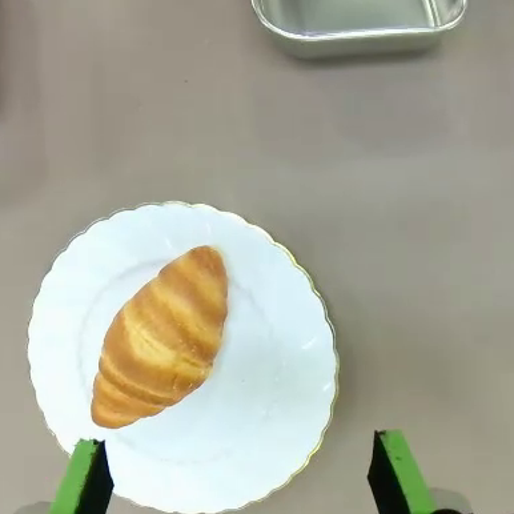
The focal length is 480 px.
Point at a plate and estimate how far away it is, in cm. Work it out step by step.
Position in the image: (282, 426)
Edges: (63, 251), (306, 463)
Size in the image = sqrt((306 - 63)^2 + (463 - 251)^2) = 322 px
Real size ≈ 22.2 cm
Distance from the camera = focal length * real size / size in the image = 480 * 22.2 / 322 = 33.1 cm
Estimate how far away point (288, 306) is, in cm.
30.0
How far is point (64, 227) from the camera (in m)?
0.336
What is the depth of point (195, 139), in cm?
30.6
